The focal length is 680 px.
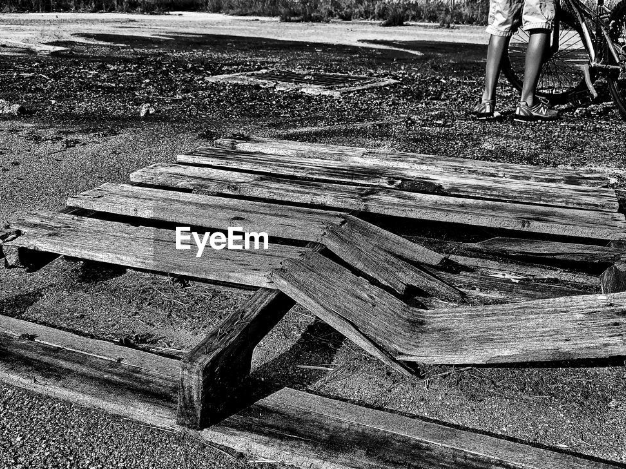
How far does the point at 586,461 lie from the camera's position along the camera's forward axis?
167 cm

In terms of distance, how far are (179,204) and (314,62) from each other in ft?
21.6

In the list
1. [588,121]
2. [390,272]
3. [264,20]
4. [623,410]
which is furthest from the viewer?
[264,20]

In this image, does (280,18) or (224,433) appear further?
(280,18)

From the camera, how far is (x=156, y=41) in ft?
38.0

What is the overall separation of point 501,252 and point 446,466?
1320 mm

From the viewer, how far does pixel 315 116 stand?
5.80m

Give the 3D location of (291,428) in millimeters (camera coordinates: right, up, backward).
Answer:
(-55, -494, -1741)

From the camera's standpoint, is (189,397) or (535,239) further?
(535,239)

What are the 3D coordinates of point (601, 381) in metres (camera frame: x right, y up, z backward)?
(0.88, -0.45, -2.13)

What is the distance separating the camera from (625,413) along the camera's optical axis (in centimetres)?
197

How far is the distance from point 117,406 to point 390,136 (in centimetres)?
373

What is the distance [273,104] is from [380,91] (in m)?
1.26

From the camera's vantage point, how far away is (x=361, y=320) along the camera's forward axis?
2.11 meters

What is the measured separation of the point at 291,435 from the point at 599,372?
105cm

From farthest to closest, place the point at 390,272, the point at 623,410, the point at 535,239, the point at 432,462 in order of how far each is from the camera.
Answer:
the point at 535,239 > the point at 390,272 > the point at 623,410 > the point at 432,462

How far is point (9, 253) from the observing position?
8.53 ft

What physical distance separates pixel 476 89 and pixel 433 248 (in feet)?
15.5

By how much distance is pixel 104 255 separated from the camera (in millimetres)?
2509

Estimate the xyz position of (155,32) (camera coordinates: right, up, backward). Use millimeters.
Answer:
(-3109, 3994, -13398)

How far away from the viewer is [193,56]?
956 centimetres

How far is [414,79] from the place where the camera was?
7.69 meters
